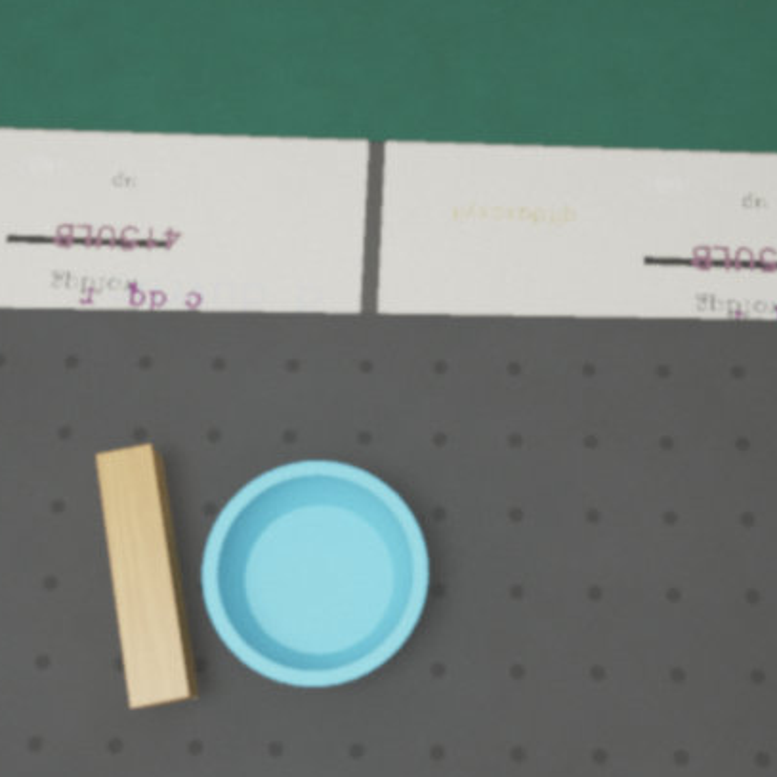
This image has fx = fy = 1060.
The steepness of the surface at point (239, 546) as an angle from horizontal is 67°.
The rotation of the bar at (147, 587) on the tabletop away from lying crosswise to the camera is 79°.
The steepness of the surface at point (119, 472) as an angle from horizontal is 0°.
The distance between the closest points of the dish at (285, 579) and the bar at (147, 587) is 11 mm.
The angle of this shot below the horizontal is 73°.
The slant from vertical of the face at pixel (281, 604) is 90°.
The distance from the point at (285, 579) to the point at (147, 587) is 47 mm.
